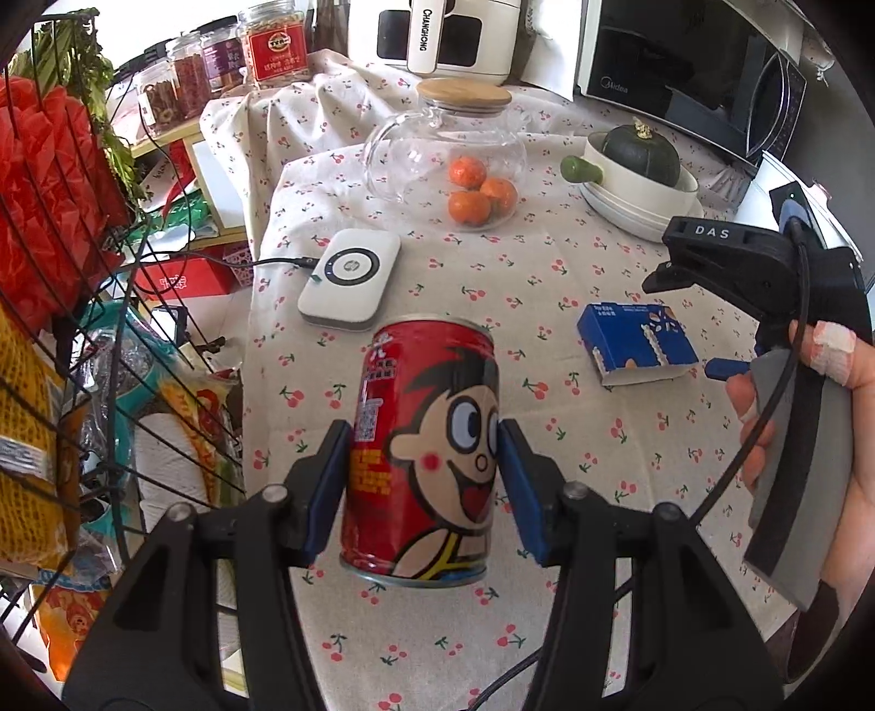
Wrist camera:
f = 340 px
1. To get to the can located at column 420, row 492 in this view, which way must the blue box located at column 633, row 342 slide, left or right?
left
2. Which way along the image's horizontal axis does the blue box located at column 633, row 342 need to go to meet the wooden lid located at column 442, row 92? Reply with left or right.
left
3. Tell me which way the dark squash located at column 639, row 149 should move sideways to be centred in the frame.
left
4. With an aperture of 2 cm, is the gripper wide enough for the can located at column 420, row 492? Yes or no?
no
